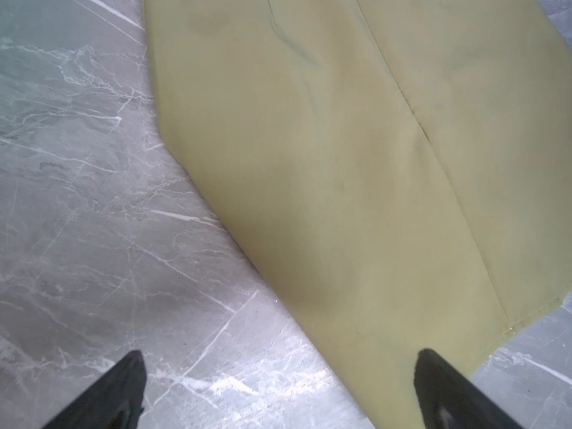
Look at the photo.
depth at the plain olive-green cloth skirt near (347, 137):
208 mm
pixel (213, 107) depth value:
204 mm
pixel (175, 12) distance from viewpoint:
210 mm
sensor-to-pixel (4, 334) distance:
167 mm
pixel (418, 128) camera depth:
221 mm
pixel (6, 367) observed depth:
165 mm
